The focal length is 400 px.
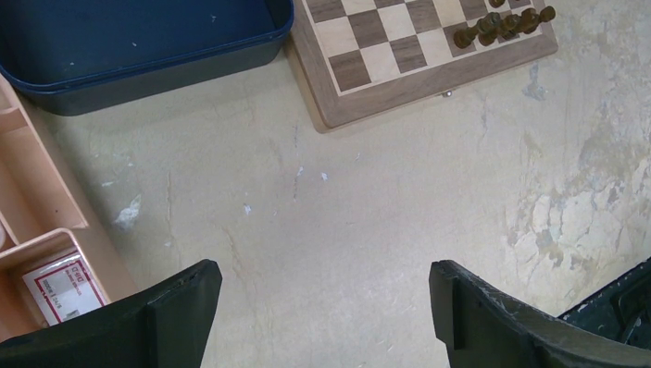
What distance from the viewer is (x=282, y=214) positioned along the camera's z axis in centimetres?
33.4

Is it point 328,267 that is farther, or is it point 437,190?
point 437,190

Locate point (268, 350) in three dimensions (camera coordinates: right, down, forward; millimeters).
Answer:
(-46, 135, 319)

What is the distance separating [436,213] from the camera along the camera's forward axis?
1.250ft

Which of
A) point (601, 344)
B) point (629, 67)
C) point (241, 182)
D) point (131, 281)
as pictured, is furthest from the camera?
point (629, 67)

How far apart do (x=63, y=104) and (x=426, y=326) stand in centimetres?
33.8

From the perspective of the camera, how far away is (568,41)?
46.1 cm

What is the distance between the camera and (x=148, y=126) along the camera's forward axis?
1.011 ft

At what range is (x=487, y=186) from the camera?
40.4 cm

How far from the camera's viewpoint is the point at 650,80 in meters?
0.507

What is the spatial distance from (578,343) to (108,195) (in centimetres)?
30.4

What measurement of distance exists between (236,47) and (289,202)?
0.126m

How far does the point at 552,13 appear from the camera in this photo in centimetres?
37.9

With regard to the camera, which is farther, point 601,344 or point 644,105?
point 644,105

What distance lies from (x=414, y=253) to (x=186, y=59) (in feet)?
0.819

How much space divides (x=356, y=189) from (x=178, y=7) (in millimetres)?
204

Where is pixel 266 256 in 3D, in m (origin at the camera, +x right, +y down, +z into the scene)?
(-0.048, 0.060, 0.326)

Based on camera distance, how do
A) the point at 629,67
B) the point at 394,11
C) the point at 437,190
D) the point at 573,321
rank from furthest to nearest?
the point at 629,67 > the point at 573,321 > the point at 437,190 > the point at 394,11

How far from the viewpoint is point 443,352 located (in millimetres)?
369

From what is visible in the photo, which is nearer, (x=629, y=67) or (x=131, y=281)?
(x=131, y=281)

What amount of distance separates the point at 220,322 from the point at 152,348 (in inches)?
9.01

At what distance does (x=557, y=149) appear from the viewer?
1.447 feet

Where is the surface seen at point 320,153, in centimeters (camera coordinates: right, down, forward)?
(-0.4, -2.6, 34.9)
